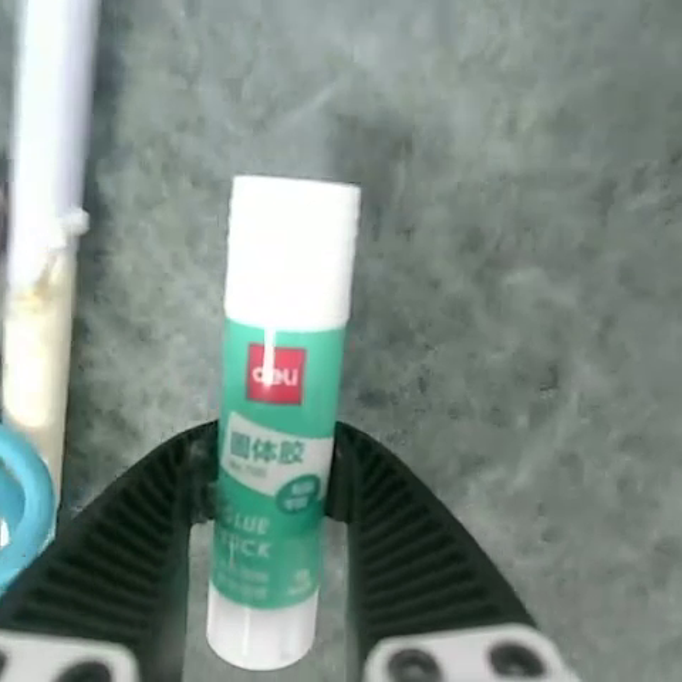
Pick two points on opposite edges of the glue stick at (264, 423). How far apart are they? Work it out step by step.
Actual size ≈ 2.2 cm
Endpoints: (218, 420), (334, 429)
Size in the image = √((334 - 218)² + (429 - 420)²) = 116 px
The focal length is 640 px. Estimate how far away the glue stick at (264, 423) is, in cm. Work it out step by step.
Distance = focal length · actual size / size in the image = 640 · 2.2 / 116 = 12.1 cm
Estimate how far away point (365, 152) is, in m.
0.138
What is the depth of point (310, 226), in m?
0.104
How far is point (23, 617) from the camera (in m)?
0.079
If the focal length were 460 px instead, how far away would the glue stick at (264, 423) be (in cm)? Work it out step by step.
Distance = focal length · actual size / size in the image = 460 · 2.2 / 116 = 8.7 cm
